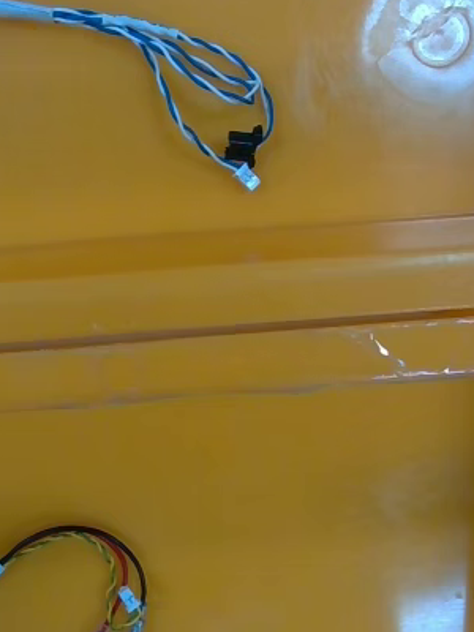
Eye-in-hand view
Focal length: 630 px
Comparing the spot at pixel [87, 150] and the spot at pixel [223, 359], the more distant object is the spot at pixel [87, 150].
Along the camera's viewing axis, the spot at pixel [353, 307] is 15.7 cm out.
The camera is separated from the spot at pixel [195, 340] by 15.5 cm.
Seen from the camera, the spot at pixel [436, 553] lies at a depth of 24.3 cm.
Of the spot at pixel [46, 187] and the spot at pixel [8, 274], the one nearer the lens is the spot at pixel [8, 274].
